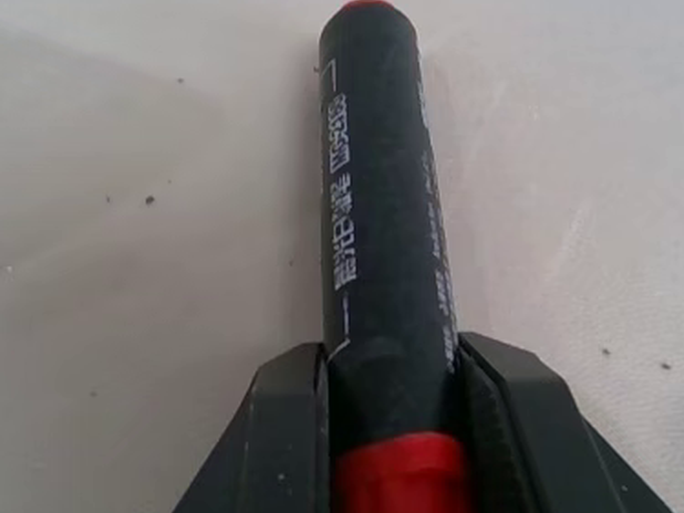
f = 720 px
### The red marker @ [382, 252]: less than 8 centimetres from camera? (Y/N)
N

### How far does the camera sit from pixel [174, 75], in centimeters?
14.0 centimetres

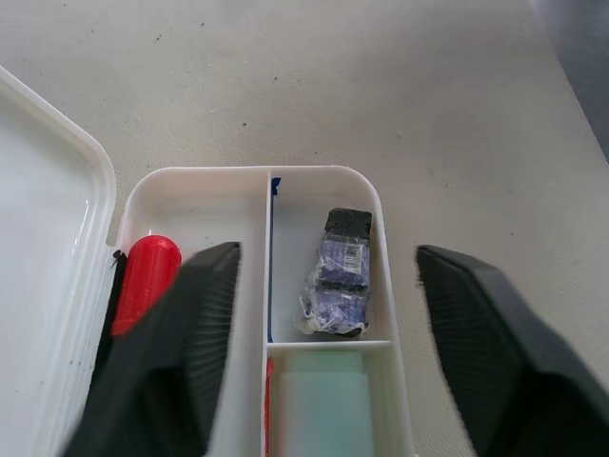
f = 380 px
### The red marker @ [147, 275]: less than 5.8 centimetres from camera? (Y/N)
N

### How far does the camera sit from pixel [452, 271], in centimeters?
8.0 centimetres

